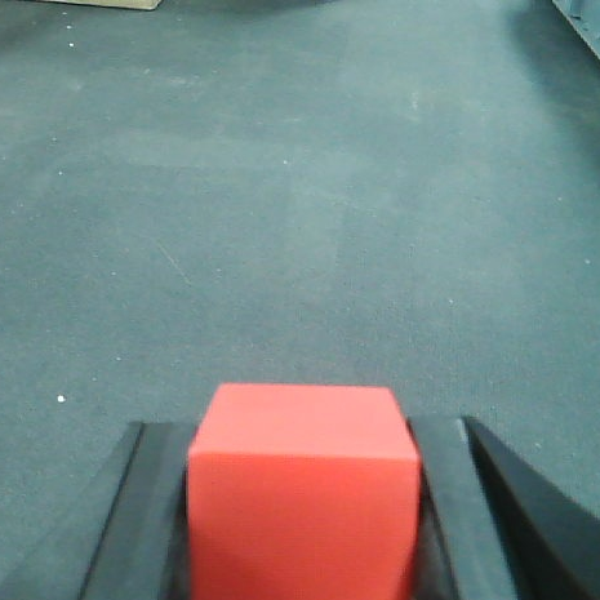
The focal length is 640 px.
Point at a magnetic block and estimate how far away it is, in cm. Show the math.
Location: (303, 471)
Opposite edges: (189, 501), (418, 501)
Apparent size = 418 - 189 = 229 px
True size: about 3.3 cm
Distance = focal length * true size / apparent size = 640 * 3.3 / 229 = 9.2 cm
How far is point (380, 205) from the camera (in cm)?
58.3
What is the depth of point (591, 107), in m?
0.76
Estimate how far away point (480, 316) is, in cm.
47.1
